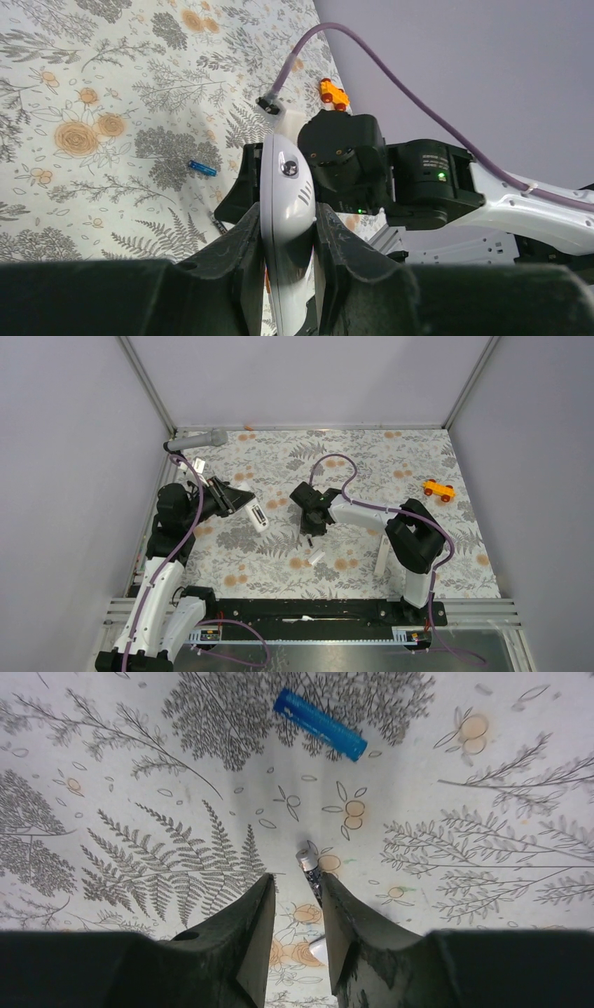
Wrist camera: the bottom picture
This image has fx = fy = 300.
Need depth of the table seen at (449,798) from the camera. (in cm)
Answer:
Approximately 14.2 centimetres.
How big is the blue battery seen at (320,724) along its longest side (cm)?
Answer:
4.2 centimetres, roughly.
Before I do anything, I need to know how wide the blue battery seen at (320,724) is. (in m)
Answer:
Close to 0.010 metres.
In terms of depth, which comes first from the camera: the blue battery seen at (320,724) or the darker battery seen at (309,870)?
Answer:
The blue battery is nearer.
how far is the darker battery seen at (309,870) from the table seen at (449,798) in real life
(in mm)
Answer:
roughly 80 millimetres
